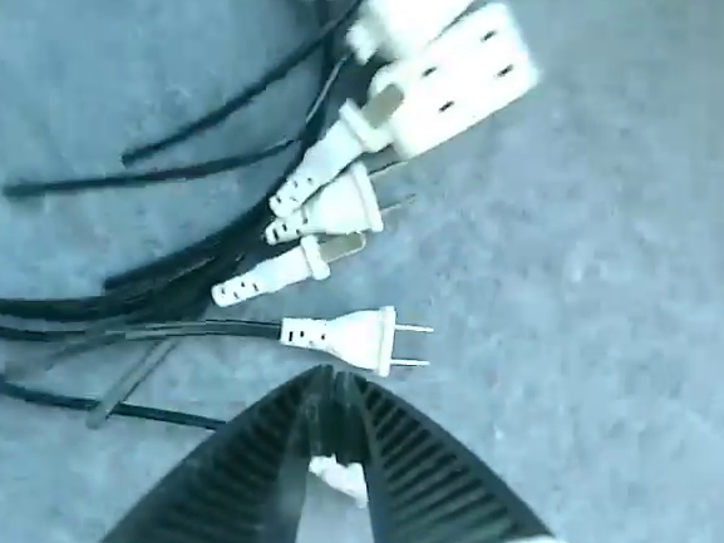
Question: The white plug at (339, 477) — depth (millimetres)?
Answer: It's 202 millimetres away.

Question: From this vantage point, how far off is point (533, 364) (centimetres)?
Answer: Somewhere near 21.3 centimetres.

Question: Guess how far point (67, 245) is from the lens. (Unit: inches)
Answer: Roughly 7.5 inches.

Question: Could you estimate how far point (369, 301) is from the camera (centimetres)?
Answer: About 20.4 centimetres from the camera.

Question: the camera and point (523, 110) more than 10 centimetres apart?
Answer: yep

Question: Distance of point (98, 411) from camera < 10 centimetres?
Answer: nope

